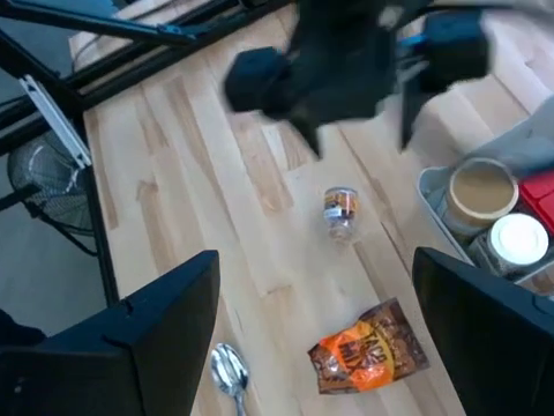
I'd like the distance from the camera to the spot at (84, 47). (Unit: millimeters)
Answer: 703 mm
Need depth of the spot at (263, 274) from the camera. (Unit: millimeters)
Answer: 479 mm
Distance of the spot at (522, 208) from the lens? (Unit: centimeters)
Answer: 35.5 cm
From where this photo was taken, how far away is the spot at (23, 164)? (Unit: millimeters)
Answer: 1158 mm
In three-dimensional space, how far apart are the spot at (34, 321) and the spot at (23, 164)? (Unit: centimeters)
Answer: 75.4 cm
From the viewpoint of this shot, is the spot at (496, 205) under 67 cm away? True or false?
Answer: true
